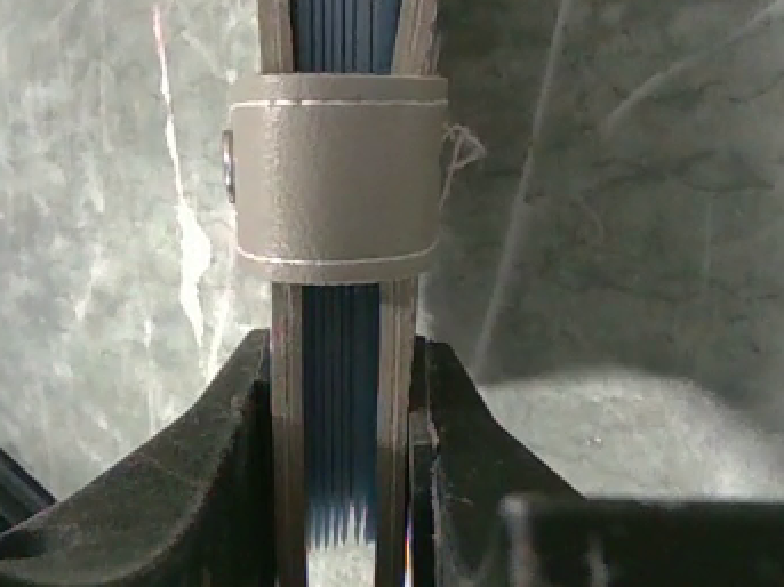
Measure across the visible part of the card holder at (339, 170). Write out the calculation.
True size: about 2.2 cm
Edges: (232, 154), (438, 162)
Size in the image = sqrt((438 - 232)^2 + (162 - 154)^2) = 206 px
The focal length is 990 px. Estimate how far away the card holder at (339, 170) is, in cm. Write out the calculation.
Depth = focal length * true size / size in the image = 990 * 2.2 / 206 = 10.6 cm
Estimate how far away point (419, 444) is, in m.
0.12
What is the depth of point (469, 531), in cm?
8.0
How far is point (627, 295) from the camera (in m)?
0.15
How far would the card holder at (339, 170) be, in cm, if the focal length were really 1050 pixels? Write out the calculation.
Depth = focal length * true size / size in the image = 1050 * 2.2 / 206 = 11.2 cm
